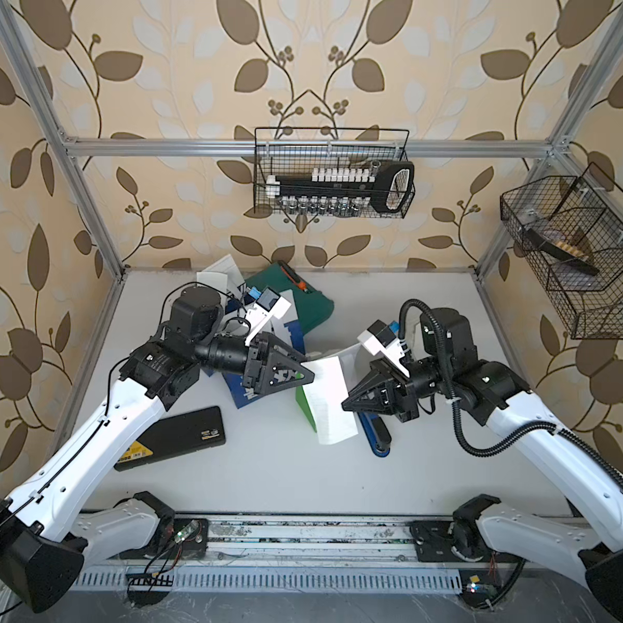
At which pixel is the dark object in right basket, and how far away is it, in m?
(579, 264), 0.781 m
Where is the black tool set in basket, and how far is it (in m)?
(388, 186), 0.849 m
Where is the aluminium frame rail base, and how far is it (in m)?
(262, 555), 0.741 m
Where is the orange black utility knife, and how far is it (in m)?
(284, 266), 1.102 m
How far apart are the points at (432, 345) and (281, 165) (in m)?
0.600
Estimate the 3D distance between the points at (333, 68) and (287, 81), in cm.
10.0
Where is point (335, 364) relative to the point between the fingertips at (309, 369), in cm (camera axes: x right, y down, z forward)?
4.1, -0.7, -0.1
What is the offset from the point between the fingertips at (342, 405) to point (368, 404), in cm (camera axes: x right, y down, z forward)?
4.3, 0.0, 0.9
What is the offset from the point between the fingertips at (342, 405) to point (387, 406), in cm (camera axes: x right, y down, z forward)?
6.8, -0.2, -1.0
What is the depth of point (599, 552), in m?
0.473
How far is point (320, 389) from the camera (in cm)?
61.1
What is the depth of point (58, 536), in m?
0.405
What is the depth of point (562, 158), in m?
0.891
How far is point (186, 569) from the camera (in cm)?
72.7
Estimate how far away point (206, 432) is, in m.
0.871
